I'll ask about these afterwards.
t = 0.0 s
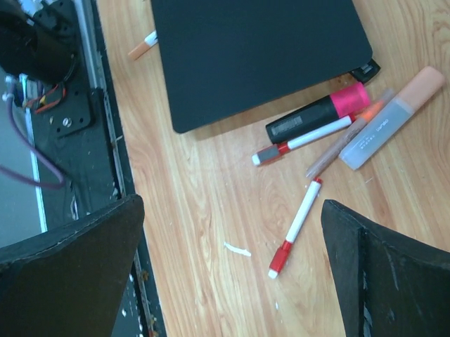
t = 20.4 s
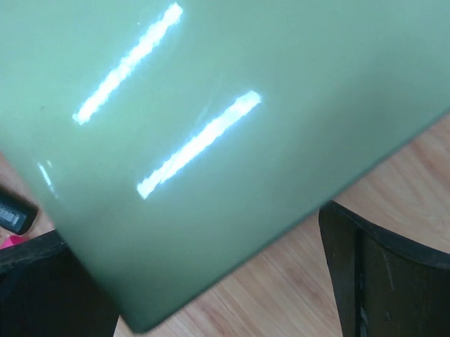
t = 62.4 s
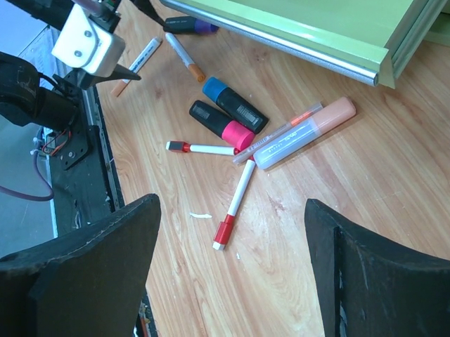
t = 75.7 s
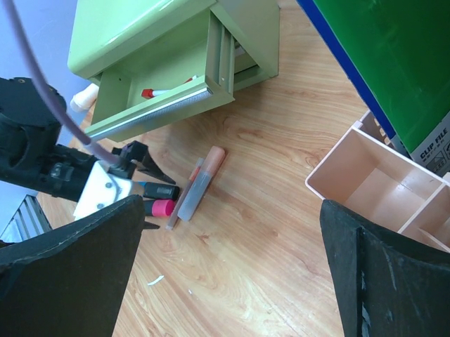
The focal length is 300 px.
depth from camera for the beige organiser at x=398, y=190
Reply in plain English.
The distance from the camera to the beige organiser at x=398, y=190 comes out to 28.6 centimetres.
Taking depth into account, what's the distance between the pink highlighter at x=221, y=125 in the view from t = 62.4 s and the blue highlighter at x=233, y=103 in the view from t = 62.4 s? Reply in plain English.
The Euclidean distance from the pink highlighter at x=221, y=125 in the view from t = 62.4 s to the blue highlighter at x=233, y=103 in the view from t = 62.4 s measures 3.1 centimetres.
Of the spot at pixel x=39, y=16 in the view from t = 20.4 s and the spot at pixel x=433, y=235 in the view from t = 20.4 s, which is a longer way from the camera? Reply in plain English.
Between the spot at pixel x=39, y=16 in the view from t = 20.4 s and the spot at pixel x=433, y=235 in the view from t = 20.4 s, the object deeper in the scene is the spot at pixel x=433, y=235 in the view from t = 20.4 s.
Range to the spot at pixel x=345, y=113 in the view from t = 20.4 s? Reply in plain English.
Looking through the camera, the spot at pixel x=345, y=113 in the view from t = 20.4 s is about 7.5 centimetres away.
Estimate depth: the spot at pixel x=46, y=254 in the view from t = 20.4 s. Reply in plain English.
Along the camera's viewing axis, the spot at pixel x=46, y=254 in the view from t = 20.4 s is 8.1 centimetres out.
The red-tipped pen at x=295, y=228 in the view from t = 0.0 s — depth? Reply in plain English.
The red-tipped pen at x=295, y=228 in the view from t = 0.0 s lies at roughly 30.4 centimetres from the camera.
